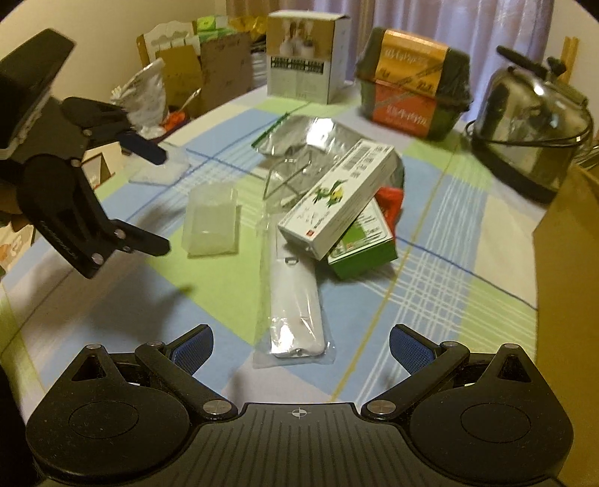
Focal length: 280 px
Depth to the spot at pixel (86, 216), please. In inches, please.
5.3 in
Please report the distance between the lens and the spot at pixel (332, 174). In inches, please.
9.2 in
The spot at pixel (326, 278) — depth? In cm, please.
24.4 cm
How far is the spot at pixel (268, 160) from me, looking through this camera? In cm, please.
35.7 cm
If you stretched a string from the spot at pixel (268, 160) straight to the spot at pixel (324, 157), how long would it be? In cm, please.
9.9 cm
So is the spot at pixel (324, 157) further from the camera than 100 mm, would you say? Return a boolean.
true
